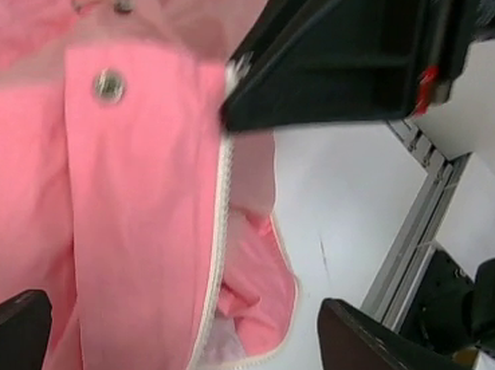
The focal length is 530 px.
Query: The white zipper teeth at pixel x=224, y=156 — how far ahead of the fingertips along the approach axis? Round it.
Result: ~7cm
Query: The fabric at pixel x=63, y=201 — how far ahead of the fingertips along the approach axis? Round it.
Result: ~6cm
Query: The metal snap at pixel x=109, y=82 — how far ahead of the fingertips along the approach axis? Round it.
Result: ~8cm
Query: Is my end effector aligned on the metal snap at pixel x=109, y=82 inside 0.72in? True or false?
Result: False
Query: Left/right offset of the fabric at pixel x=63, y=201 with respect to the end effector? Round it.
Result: Left 5cm
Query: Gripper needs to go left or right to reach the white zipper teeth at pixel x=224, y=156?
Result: Right
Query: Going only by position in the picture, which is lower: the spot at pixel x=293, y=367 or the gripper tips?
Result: The spot at pixel x=293, y=367
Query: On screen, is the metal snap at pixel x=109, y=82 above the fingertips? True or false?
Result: True
